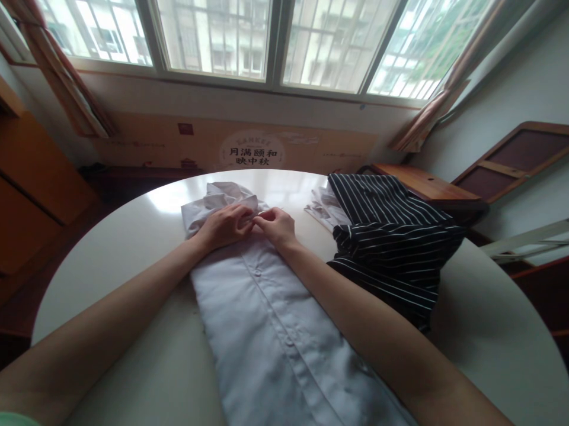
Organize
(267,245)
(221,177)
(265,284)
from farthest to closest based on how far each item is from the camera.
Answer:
(221,177) → (267,245) → (265,284)

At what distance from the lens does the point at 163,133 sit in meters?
1.259

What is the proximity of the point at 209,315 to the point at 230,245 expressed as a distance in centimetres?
13.2

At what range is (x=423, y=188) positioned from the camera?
134.4cm

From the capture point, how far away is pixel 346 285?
24.3 cm

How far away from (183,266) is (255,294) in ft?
0.370

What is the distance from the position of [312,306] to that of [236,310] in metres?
0.100

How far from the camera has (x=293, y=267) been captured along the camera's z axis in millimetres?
297

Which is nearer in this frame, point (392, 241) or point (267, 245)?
point (392, 241)

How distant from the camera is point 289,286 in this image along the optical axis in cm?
27.4

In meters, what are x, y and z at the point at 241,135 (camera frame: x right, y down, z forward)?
(-0.328, -0.773, 1.394)

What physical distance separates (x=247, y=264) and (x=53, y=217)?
1.342 metres

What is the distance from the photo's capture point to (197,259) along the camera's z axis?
0.276 m

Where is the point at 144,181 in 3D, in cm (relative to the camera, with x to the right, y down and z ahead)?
(-116.0, -34.8, 146.4)

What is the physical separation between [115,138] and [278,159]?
46.49 inches

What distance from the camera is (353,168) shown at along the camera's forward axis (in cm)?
176.7

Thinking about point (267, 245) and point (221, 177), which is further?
point (221, 177)

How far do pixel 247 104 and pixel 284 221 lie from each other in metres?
1.374

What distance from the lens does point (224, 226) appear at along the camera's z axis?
30.6 cm

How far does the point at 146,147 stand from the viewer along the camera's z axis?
131.5cm

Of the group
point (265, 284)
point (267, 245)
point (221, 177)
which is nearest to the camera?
point (265, 284)

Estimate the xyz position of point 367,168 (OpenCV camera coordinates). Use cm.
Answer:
(68.4, -49.3, 161.1)
